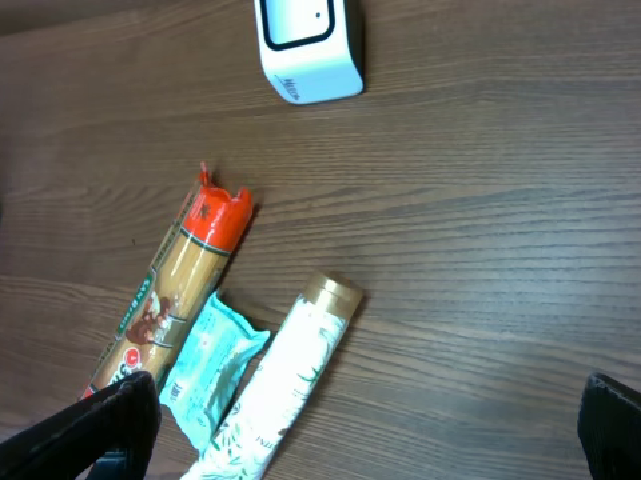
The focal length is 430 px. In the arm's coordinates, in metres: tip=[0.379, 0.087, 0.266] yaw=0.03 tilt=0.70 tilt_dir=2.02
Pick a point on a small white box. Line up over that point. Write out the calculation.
Small white box: at (310, 28)
Spot straight below the gripper: (480, 346)
Offset right in the picture: about -0.129 m
Offset up in the picture: about 0.278 m
Picture right, in the arm's axes = (cos(yaw), sin(yaw)) = (cos(0.03), sin(0.03)) = (1.000, 0.030)
Picture up, in the arm's axes = (-sin(yaw), cos(yaw)) = (-0.030, 1.000)
Move = offset right * picture right + offset up * picture up = -0.129 * (1.000, 0.030) + 0.278 * (-0.030, 1.000) = (-0.137, 0.274) m
Goal = tip + move = (0.379, 0.087) + (-0.137, 0.274) = (0.242, 0.361) m
Length of the move = sqrt((-0.137)^2 + 0.274^2) = 0.306 m
Lined up already (within 0.02 m)? 0.306 >= 0.02, so no
